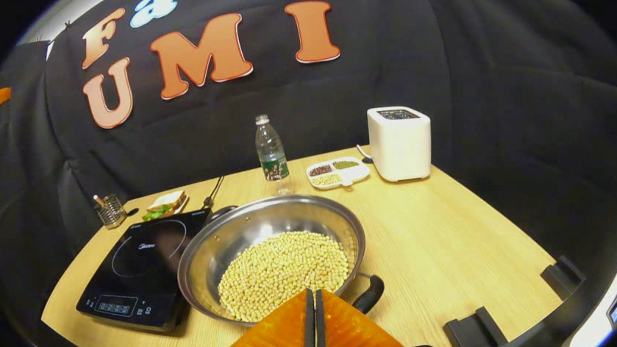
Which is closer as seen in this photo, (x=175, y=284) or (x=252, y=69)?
(x=175, y=284)

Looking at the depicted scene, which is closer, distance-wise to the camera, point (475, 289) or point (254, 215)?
point (475, 289)

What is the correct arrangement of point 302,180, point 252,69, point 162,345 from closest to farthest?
point 162,345 → point 302,180 → point 252,69

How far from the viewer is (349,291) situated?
0.260m

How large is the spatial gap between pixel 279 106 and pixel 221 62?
277mm

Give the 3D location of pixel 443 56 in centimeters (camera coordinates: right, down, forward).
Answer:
(51.6, -53.4, 69.6)

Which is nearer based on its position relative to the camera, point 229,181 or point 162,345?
point 162,345

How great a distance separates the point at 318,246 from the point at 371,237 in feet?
0.285

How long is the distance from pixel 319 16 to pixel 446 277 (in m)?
0.890

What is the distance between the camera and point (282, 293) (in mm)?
266

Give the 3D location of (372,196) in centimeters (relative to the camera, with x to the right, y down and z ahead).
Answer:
(13.3, 5.3, 47.1)

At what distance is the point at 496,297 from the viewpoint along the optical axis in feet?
0.583

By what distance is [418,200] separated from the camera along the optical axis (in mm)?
419

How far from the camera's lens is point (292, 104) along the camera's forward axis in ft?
2.569

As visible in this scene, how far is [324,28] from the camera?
2.199 feet

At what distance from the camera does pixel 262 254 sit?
34.5 centimetres

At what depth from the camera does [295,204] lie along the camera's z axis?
0.384 meters

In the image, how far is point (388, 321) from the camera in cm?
20.4

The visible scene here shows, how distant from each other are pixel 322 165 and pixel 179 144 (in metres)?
0.528

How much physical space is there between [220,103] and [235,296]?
69.2cm

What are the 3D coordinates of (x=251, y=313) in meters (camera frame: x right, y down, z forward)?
(-0.073, 0.198, 0.240)

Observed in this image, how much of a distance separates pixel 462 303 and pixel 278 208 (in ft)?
1.064

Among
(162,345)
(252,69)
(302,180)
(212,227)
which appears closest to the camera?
(162,345)
